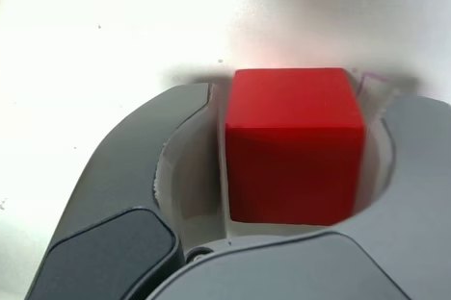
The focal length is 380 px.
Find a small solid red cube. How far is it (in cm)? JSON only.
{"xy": [295, 145], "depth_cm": 10.4}
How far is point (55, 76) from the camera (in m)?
0.151
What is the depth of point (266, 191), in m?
0.115
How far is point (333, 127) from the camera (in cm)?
10.1
